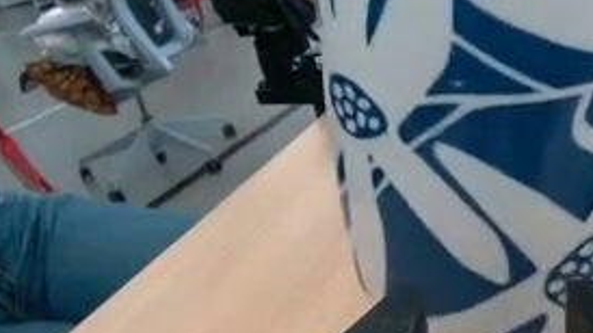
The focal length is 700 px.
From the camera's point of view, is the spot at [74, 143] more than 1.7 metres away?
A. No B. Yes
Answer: B
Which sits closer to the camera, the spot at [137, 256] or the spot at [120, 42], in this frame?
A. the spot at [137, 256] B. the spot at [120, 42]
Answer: A
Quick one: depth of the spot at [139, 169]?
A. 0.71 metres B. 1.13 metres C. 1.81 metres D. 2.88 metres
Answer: D
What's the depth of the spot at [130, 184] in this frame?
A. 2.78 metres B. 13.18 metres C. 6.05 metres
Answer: A
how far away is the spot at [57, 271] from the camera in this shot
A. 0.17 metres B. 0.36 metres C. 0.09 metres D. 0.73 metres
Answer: D
